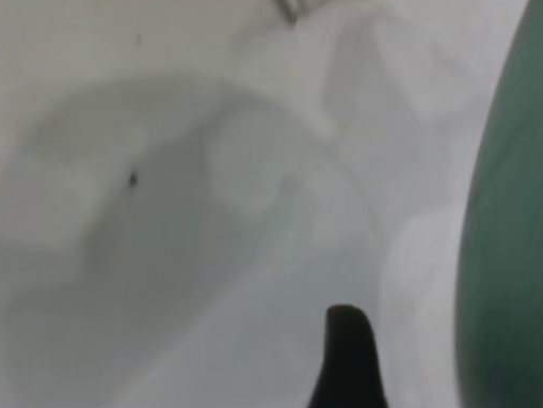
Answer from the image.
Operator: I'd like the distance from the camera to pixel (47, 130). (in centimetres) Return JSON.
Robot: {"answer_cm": 23.7}
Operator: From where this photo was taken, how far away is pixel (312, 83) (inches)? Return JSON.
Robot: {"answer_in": 13.6}
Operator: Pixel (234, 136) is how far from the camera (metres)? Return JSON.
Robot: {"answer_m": 0.300}
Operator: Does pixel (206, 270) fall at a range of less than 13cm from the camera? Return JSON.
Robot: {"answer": false}
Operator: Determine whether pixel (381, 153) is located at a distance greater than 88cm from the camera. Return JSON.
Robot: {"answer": false}
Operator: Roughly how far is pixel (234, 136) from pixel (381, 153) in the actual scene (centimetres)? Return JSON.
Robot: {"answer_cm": 10.9}
